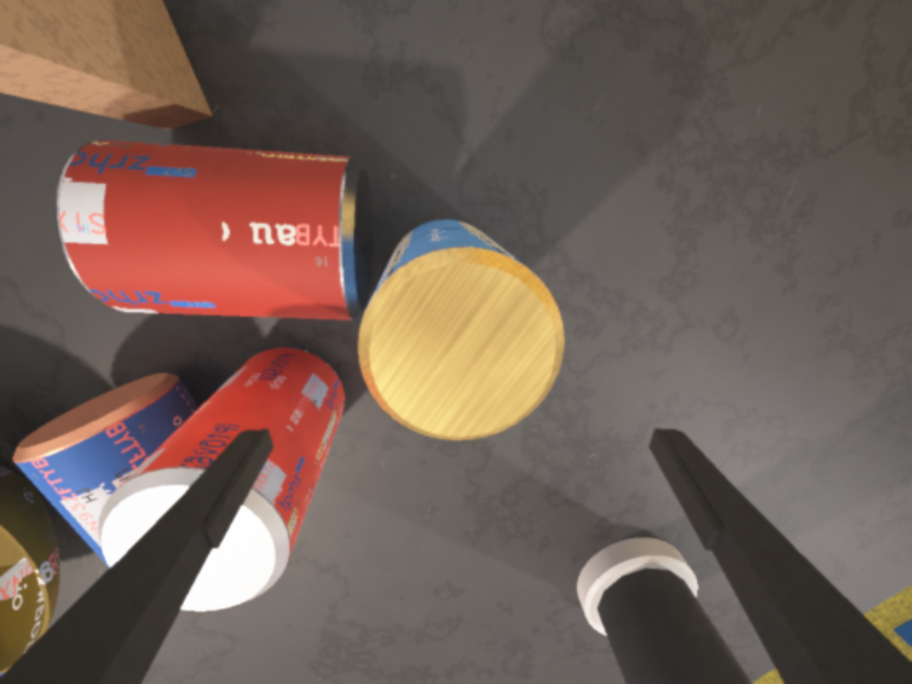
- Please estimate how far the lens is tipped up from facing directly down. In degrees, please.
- 21 deg
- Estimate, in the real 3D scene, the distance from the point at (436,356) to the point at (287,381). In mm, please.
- 116 mm
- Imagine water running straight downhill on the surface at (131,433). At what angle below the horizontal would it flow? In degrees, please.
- 50 deg
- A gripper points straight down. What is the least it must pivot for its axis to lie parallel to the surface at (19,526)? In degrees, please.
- 22 deg
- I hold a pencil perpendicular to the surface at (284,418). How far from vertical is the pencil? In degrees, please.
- 90 deg
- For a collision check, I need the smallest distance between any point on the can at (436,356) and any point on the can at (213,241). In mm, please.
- 8 mm
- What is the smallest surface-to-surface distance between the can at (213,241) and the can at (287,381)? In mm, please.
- 31 mm
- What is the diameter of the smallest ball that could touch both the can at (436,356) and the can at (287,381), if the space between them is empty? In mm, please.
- 55 mm
